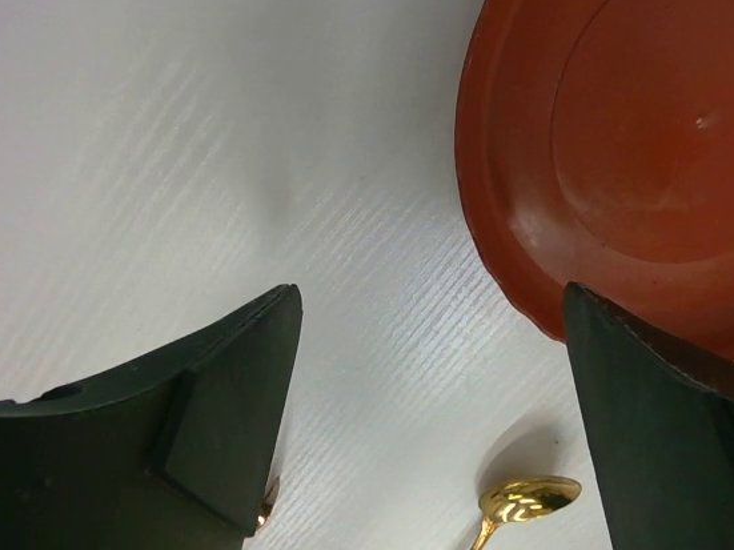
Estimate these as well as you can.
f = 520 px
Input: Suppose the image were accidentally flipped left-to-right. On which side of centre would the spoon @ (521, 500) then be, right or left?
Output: Left.
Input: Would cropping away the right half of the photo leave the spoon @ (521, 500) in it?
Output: No.
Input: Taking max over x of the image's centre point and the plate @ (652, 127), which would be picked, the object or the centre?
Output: The object.
